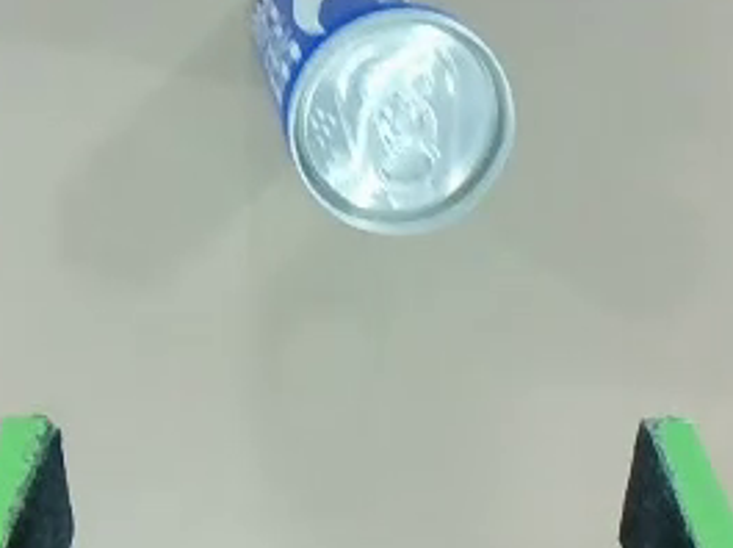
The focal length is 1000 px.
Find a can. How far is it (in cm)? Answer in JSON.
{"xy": [396, 112], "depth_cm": 21.9}
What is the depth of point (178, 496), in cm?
39.2
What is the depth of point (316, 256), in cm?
36.5
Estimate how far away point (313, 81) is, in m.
0.216
